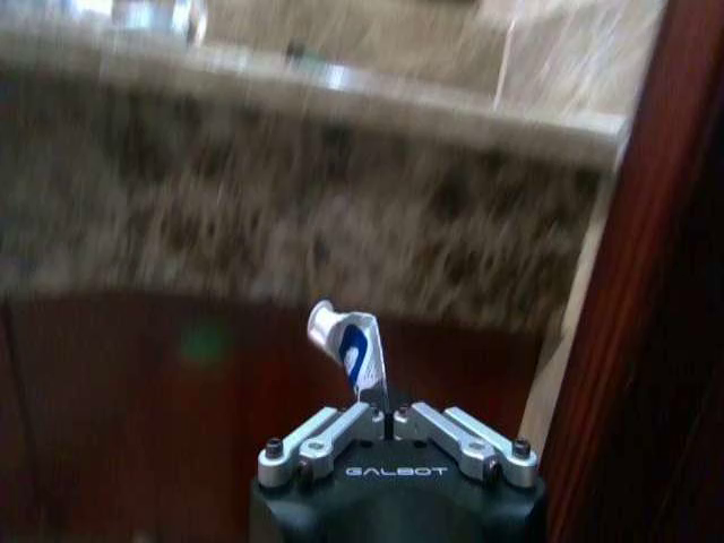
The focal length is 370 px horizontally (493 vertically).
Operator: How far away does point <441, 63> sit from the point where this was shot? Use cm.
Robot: 74.3 centimeters
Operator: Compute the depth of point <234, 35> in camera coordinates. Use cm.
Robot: 69.3 centimeters
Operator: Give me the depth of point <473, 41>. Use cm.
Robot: 73.7 centimeters
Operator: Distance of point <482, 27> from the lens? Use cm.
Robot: 73.2 centimeters
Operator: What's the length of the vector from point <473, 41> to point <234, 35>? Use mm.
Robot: 466 millimeters
